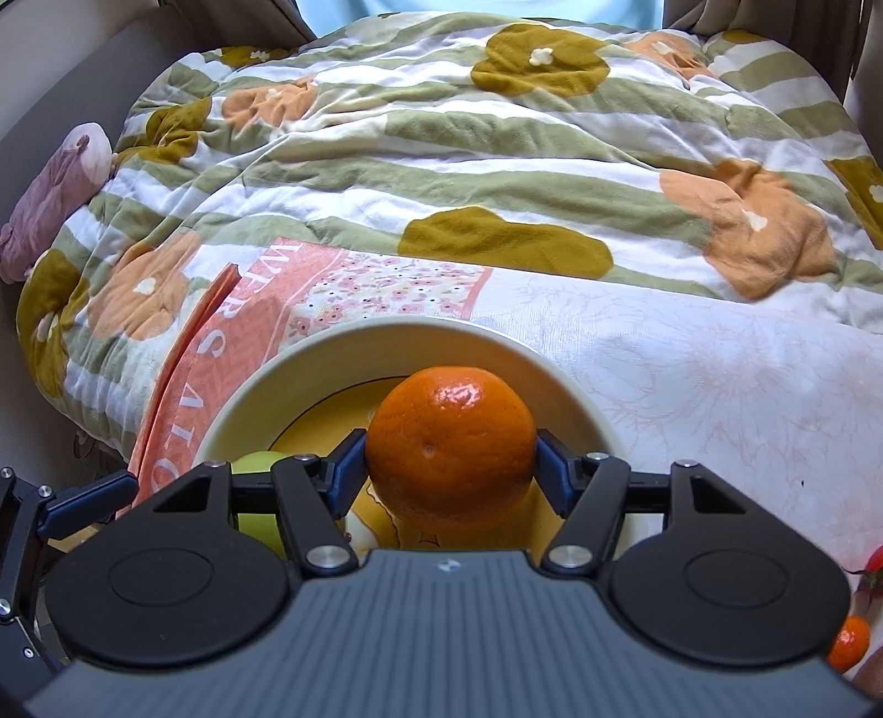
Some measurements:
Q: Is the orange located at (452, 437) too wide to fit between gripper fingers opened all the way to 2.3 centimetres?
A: yes
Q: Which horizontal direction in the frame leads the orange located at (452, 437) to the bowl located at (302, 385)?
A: left
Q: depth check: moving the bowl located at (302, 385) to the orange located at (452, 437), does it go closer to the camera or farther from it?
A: closer
